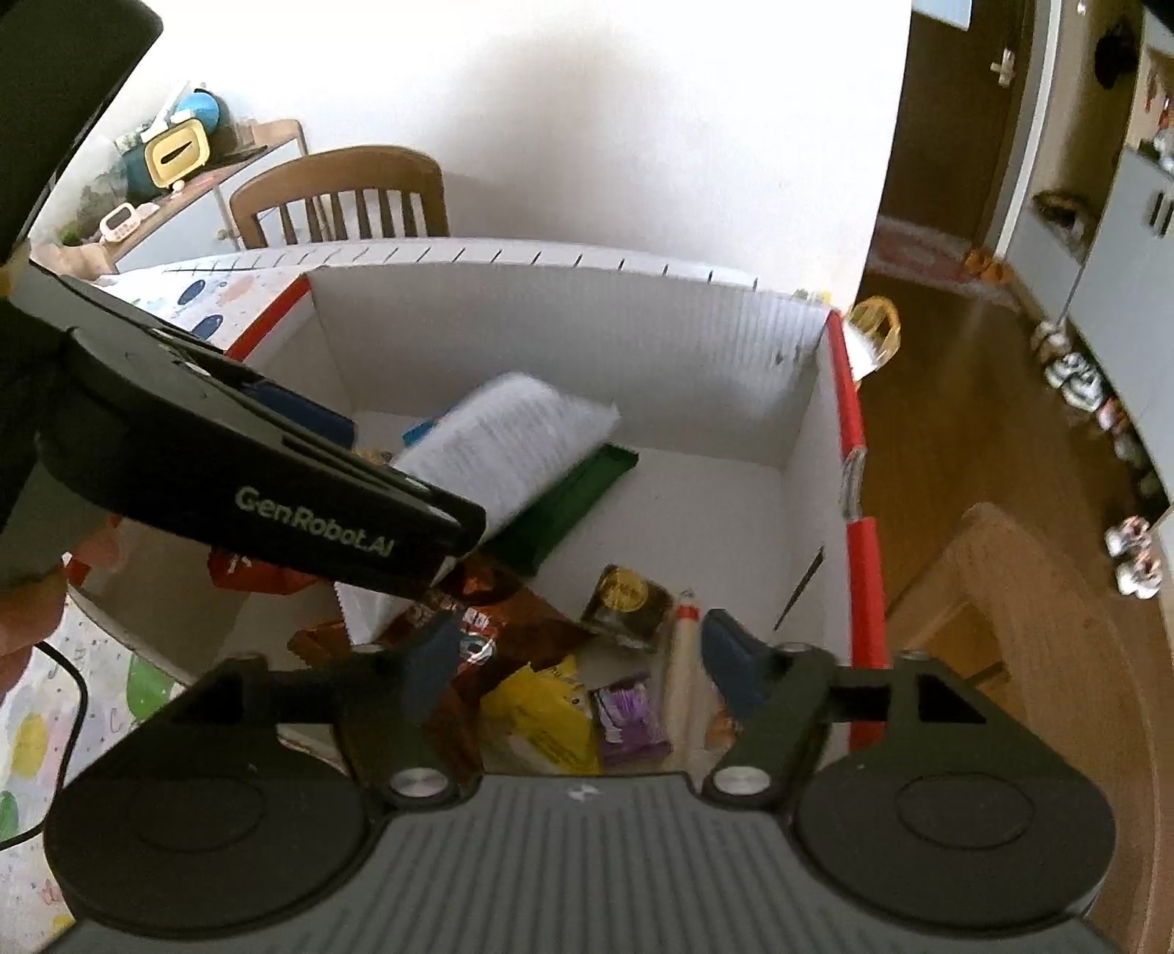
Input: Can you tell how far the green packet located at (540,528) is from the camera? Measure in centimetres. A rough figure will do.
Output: 26 centimetres
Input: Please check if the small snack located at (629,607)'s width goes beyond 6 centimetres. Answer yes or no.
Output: no
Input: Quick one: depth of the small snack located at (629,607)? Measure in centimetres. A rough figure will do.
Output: 22 centimetres
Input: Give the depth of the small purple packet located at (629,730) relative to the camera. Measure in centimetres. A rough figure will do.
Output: 19 centimetres
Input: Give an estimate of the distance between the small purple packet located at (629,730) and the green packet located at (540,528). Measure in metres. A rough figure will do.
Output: 0.10 metres
